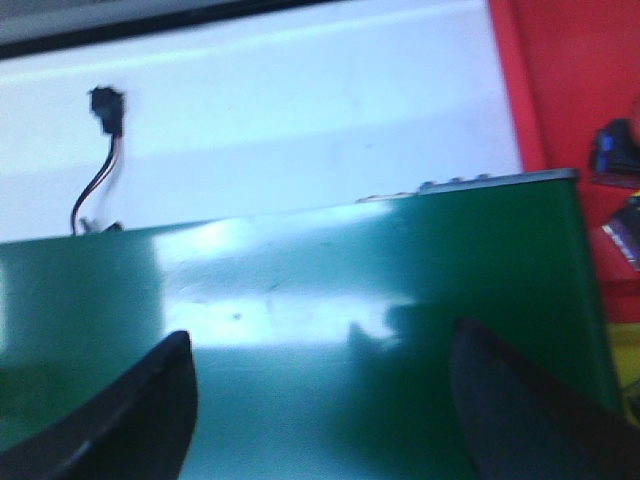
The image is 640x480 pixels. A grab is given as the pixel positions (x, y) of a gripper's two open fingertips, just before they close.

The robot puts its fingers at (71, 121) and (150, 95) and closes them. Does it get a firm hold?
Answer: Yes

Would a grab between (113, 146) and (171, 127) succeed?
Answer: No

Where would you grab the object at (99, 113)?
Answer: [[86, 121], [136, 104]]

